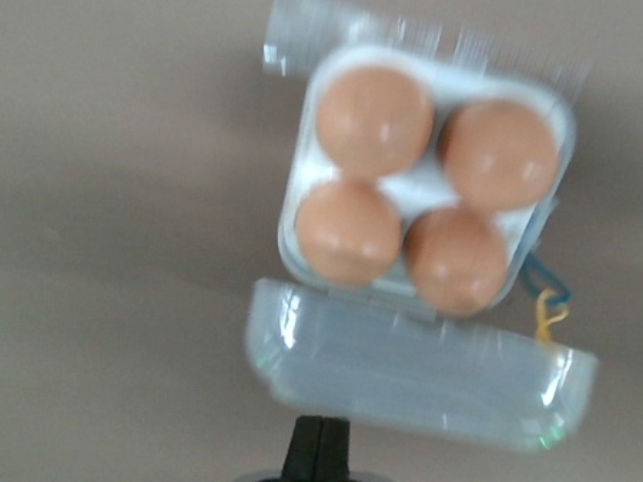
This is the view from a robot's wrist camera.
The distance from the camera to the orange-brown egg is 0.206 meters.
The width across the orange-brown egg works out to 0.046 meters.
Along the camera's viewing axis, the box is 0.227 meters out.
